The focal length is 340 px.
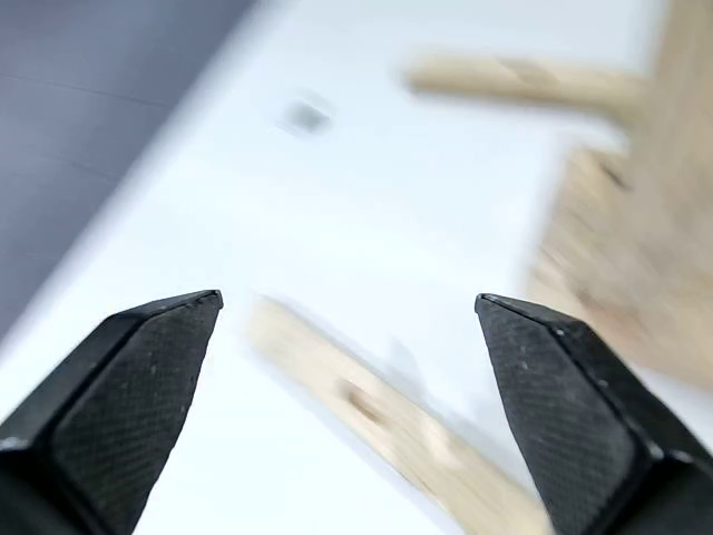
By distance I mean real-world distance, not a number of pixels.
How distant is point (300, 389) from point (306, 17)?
1.609 feet

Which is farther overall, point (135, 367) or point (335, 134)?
point (335, 134)

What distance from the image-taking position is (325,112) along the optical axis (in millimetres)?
380

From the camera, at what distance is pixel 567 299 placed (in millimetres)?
208

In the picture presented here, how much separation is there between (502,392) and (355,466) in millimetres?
151

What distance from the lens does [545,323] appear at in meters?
0.069

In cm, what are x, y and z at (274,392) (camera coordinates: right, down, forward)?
(-5.9, 7.6, 23.7)

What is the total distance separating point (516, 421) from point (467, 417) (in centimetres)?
14.0

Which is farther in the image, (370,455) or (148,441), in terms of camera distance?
(370,455)

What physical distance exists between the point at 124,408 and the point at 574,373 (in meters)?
0.081

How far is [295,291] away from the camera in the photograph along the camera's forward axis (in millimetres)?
274

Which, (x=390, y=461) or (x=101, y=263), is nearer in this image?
(x=390, y=461)

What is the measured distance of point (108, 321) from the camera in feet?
0.226

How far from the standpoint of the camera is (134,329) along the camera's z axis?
6.7cm

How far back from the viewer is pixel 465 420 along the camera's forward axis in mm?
206

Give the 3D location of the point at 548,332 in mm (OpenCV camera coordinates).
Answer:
(38, 9, 67)

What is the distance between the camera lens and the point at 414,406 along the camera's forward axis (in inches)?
7.67
